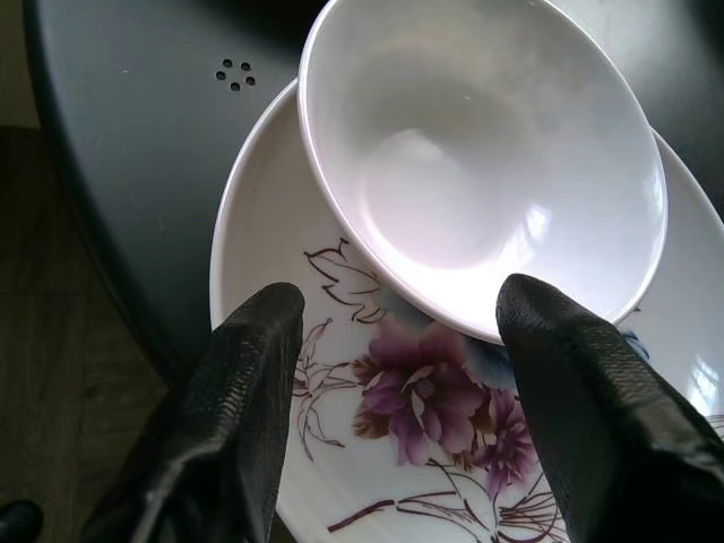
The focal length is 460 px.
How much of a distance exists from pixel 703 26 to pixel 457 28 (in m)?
0.28

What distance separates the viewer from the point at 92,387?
708mm

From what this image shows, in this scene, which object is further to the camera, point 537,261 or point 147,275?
point 537,261

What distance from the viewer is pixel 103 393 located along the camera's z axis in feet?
2.33

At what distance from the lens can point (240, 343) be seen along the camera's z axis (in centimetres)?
7.2

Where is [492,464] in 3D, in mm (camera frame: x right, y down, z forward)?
(48, 71, 163)

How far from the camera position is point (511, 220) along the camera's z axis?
0.18 meters

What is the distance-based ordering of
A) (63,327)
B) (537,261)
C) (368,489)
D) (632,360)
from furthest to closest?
(63,327) > (537,261) > (368,489) > (632,360)

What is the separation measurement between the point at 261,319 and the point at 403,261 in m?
0.09

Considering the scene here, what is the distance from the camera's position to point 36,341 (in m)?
0.71

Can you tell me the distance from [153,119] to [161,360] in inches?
3.46

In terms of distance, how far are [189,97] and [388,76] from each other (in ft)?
0.25

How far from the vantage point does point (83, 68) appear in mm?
164

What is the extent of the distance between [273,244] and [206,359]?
0.09 metres

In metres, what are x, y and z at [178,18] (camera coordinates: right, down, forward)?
(-0.074, -0.102, 0.185)

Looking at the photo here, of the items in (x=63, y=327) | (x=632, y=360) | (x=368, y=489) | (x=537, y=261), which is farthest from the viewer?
(x=63, y=327)

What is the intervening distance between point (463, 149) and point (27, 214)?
0.86m

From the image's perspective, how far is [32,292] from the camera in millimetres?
732

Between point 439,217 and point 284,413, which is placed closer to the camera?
point 284,413

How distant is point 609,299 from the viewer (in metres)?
0.15

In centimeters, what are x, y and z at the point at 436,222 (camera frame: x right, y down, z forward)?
(2.9, -1.7, 17.6)

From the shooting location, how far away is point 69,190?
15.4cm
